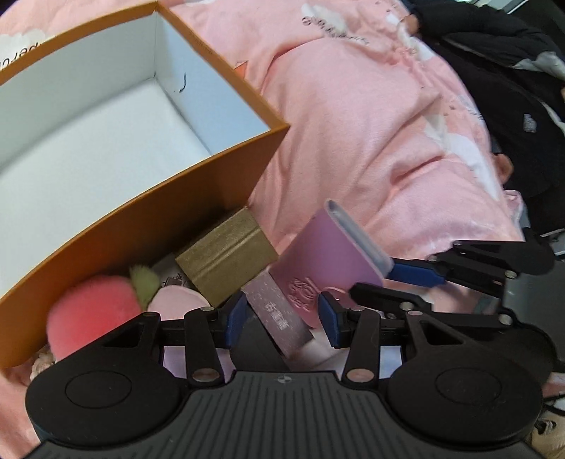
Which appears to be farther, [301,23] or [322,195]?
[301,23]

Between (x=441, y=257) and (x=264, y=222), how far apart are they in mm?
154

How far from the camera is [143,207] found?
0.116 m

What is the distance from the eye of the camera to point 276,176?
0.774 feet

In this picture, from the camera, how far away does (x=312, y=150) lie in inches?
8.75

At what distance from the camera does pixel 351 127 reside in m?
0.213

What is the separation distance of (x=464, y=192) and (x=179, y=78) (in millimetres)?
293

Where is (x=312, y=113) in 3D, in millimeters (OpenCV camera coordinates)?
(27, -113, 225)

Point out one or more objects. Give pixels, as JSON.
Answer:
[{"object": "purple card", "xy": [278, 314]}]

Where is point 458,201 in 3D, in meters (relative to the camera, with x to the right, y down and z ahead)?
(0.167, -0.033, 0.211)

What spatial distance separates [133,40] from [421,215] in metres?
0.329

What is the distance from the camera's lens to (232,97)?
0.516 feet

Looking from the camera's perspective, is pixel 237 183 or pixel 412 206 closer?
pixel 237 183

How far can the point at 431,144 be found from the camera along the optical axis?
0.239 meters

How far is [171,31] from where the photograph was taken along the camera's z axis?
0.156 m

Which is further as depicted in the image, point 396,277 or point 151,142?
point 151,142

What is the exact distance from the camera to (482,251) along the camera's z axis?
0.157m
